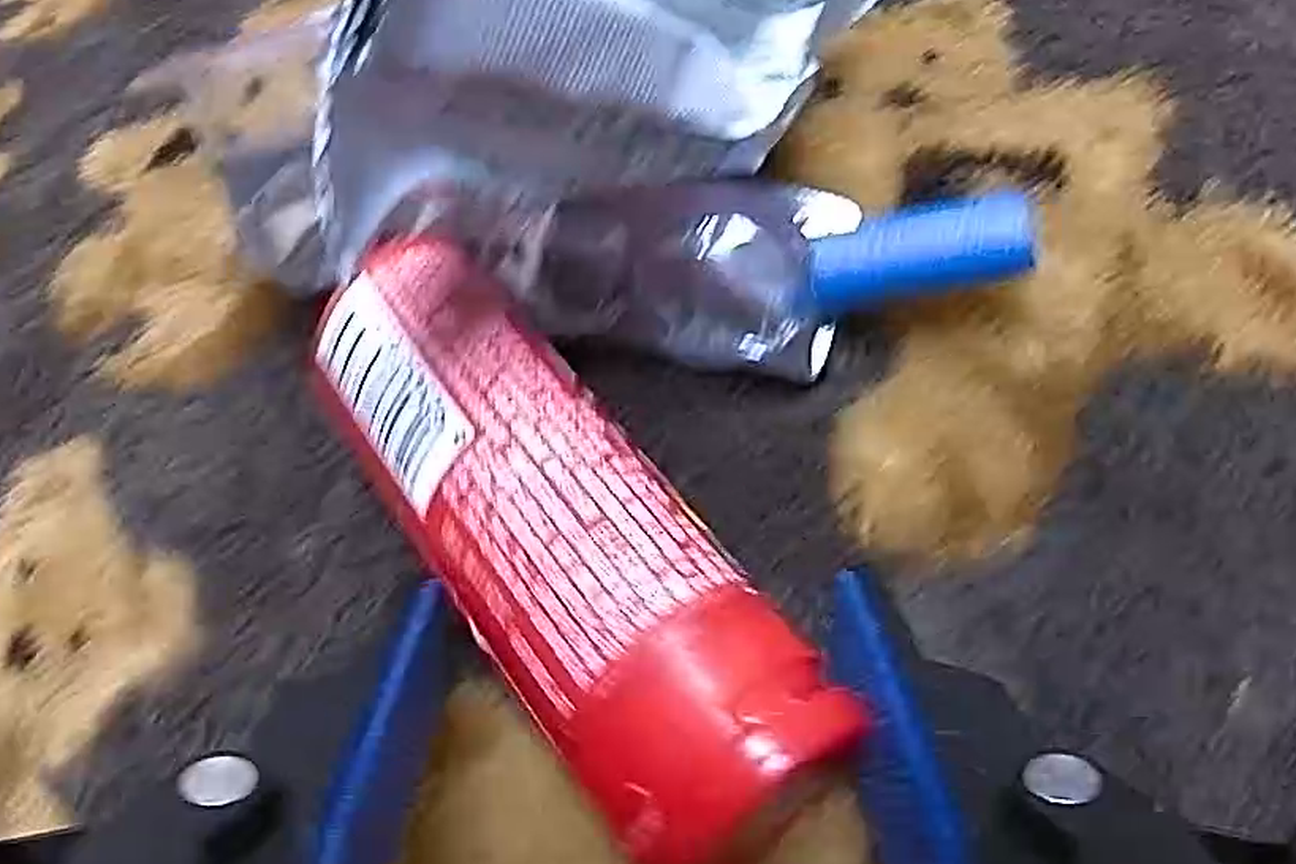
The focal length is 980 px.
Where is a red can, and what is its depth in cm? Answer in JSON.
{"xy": [652, 663], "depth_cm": 9.6}
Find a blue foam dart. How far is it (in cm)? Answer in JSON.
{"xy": [961, 242], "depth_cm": 13.2}
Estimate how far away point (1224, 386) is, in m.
0.124
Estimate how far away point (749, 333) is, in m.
0.136
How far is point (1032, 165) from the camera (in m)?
0.158
